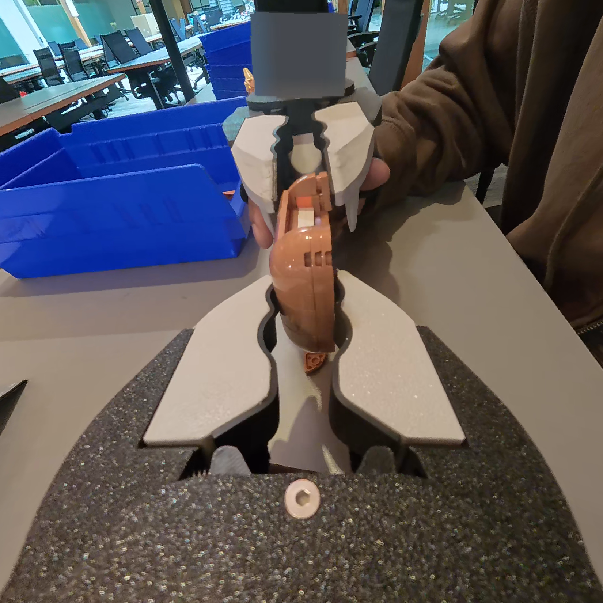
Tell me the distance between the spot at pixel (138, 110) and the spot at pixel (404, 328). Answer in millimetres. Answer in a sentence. They're about 4911 mm apart.
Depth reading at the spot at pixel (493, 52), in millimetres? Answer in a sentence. It's about 263 mm away.
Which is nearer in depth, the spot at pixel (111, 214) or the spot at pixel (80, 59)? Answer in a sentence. The spot at pixel (111, 214) is the nearer one.
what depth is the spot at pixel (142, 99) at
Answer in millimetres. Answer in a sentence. The depth is 3903 mm.
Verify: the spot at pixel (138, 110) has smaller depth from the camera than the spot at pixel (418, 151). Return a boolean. False
